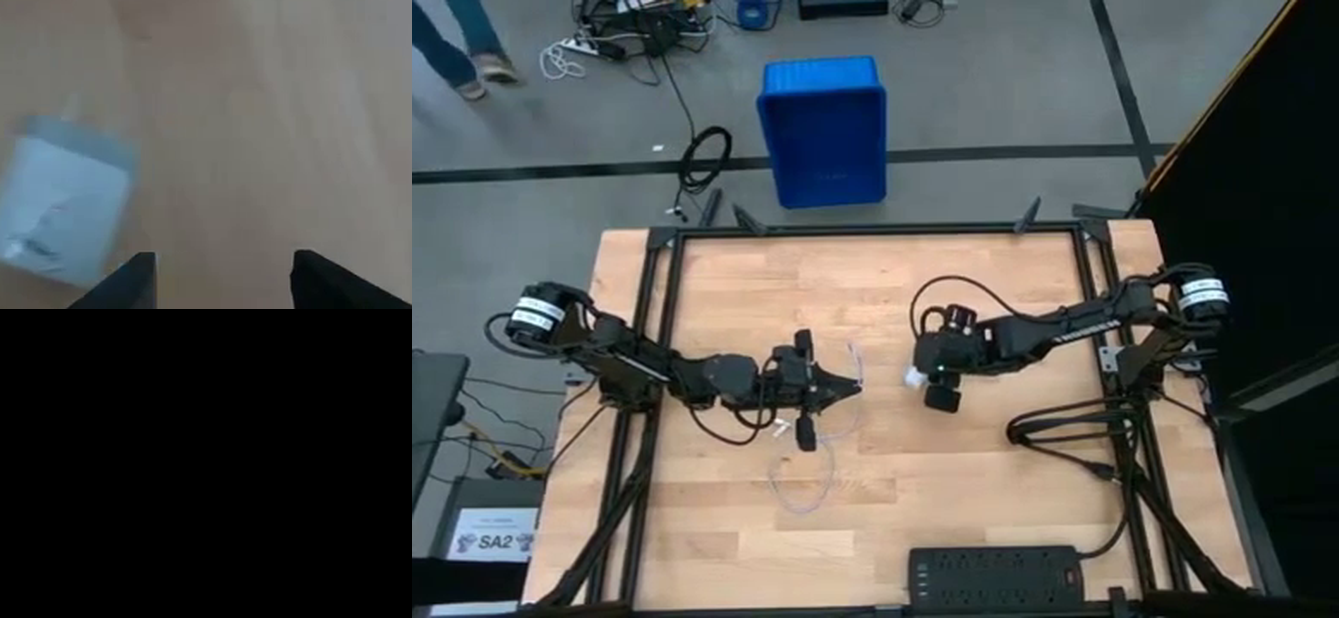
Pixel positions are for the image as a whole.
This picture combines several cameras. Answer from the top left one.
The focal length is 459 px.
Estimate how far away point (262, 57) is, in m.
0.170
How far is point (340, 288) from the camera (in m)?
0.081
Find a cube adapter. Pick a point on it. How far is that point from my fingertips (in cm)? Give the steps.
Where the fingertips would meet: at (223, 268), depth ~ 10.9 cm
Cube adapter: at (57, 204), depth ~ 14.5 cm
Forward = object depth - fingertip depth = 14.5 - 10.9 = 3.6 cm
Right of the fingertips ~ -4.9 cm
Down from the fingertips ~ -1.4 cm
Total distance = sqrt(forward**2 + right**2 + down**2) = sqrt(3.6**2 + (-4.9)**2 + (-1.4)**2) = 6.2 cm
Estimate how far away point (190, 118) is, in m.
0.160
